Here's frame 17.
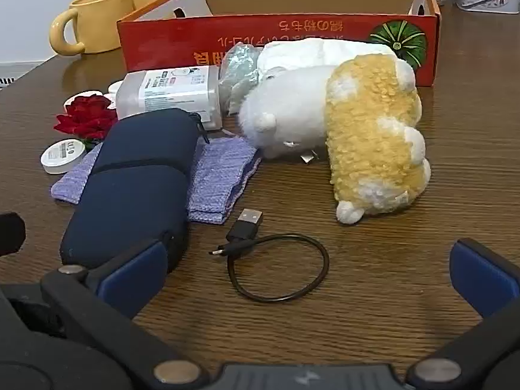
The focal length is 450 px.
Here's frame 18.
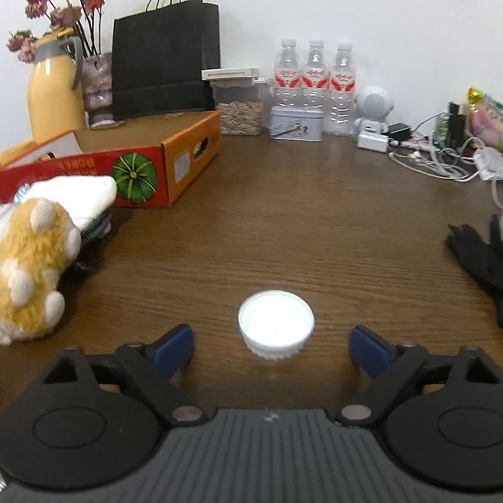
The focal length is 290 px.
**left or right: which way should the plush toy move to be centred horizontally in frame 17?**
left

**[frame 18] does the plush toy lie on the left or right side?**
left

